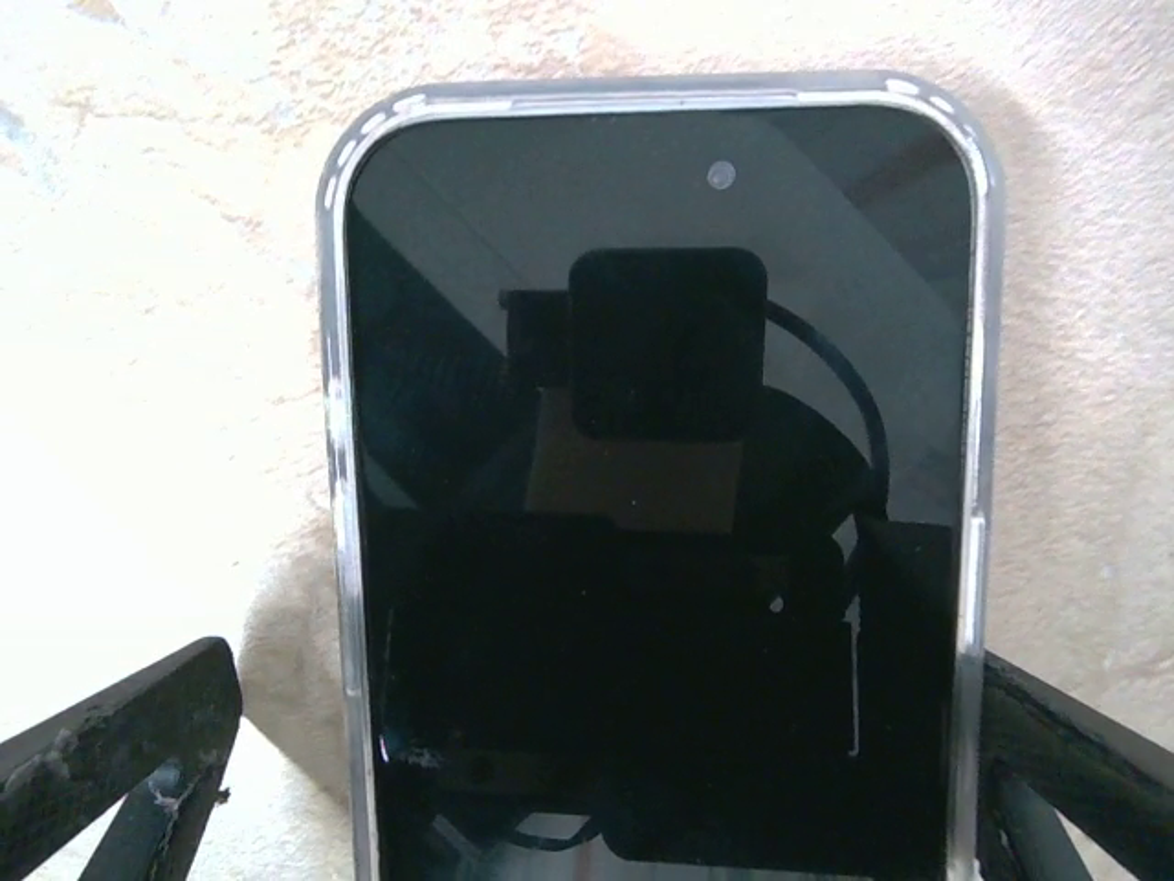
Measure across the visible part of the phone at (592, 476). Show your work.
Physical size ≈ 7.4 cm
Opposite edges: (330, 478), (989, 474)
Size in the image = √((989 − 330)² + (478 − 474)²) = 659 px
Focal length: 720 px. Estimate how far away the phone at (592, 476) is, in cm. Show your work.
Distance = focal length × physical size / size in the image = 720 × 7.4 / 659 = 8.1 cm
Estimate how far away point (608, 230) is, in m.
0.077
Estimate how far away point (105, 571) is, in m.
0.097
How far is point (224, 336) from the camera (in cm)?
9.4
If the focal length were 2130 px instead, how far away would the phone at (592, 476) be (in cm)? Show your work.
Distance = focal length × physical size / size in the image = 2130 × 7.4 / 659 = 23.9 cm
